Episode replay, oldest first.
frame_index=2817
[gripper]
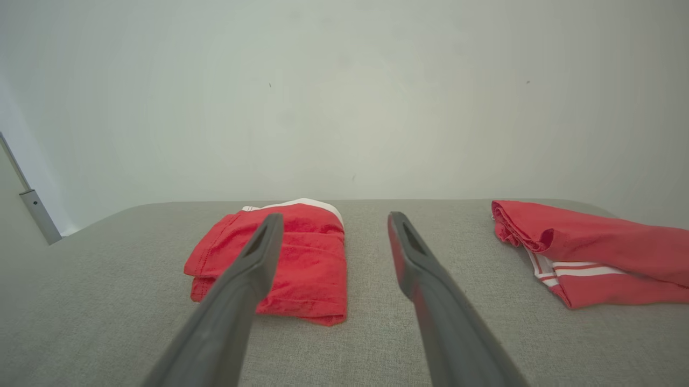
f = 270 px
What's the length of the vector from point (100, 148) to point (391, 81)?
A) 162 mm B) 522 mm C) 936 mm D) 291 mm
C
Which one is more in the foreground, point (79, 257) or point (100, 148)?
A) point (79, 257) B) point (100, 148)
A
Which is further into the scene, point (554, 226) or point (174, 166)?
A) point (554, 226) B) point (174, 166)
B
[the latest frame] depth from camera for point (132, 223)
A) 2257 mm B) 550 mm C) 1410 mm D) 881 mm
B
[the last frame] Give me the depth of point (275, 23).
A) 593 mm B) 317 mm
A
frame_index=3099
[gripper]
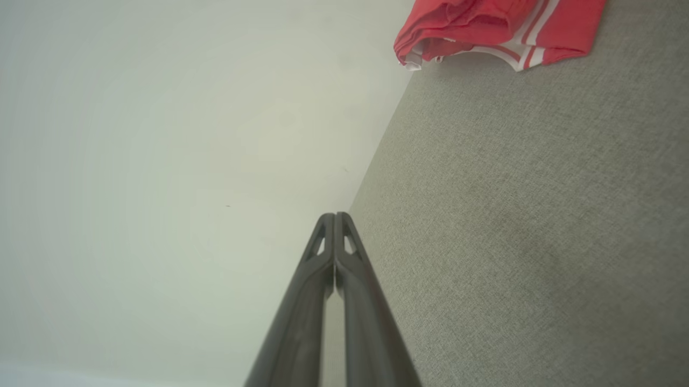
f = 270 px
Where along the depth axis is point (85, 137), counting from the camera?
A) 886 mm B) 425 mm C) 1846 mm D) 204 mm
B
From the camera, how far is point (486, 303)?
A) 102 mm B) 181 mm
B
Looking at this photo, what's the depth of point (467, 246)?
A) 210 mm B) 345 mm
A
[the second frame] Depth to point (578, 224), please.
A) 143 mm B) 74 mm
A
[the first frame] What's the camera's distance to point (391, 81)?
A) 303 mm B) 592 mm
B
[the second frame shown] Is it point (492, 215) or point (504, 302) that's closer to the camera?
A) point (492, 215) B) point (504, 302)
B
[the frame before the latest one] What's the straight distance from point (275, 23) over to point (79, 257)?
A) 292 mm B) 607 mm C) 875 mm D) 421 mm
B
